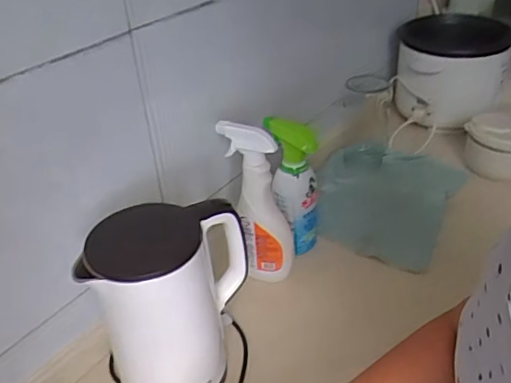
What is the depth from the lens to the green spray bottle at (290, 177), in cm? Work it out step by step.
Edge pixels: (284, 118), (303, 254)
Real span across the view ~ 22.8 cm
Apparent span = sqrt((303 - 284)**2 + (254 - 118)**2) = 137 px
Focal length ~ 520 px
Depth = focal length * real span / apparent span = 520 * 22.8 / 137 = 86.5 cm
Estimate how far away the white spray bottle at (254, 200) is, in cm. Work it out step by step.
Edge pixels: (242, 124), (278, 281)
Real span across the view ~ 24.6 cm
Apparent span = sqrt((278 - 242)**2 + (281 - 124)**2) = 161 px
Depth = focal length * real span / apparent span = 520 * 24.6 / 161 = 79.5 cm
